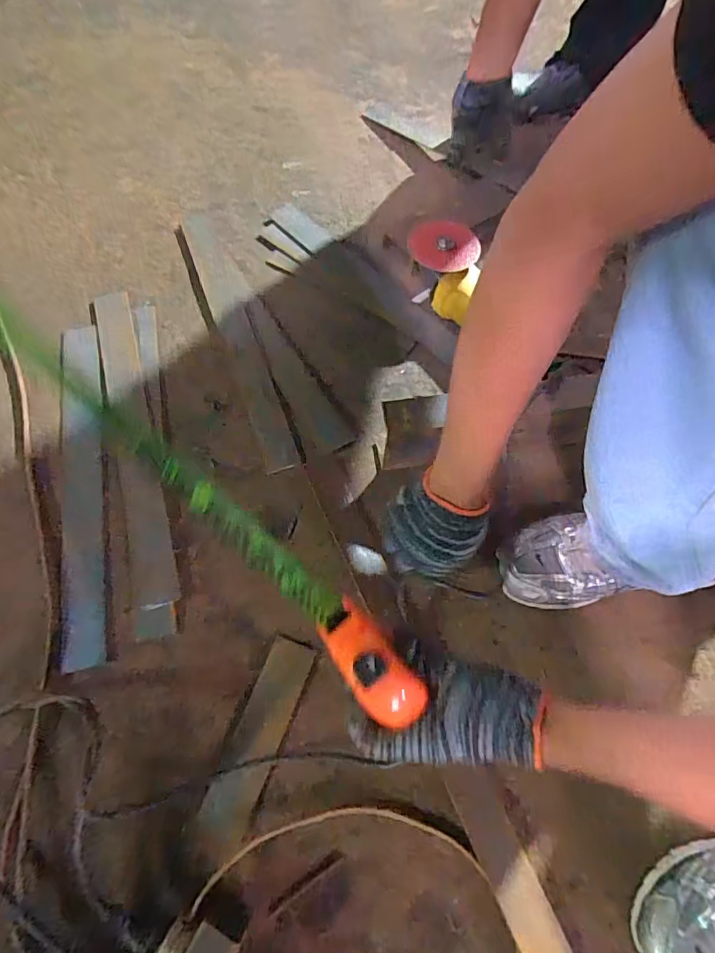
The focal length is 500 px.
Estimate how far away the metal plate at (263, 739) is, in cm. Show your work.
Endpoints: (297, 642), (213, 840)
Real size ~ 22.3 cm
Size in pixels = sqrt((297 - 213)**2 + (840 - 642)**2) = 215 px
Distance = focal length * real size / size in pixels = 500 * 22.3 / 215 = 51.9 cm
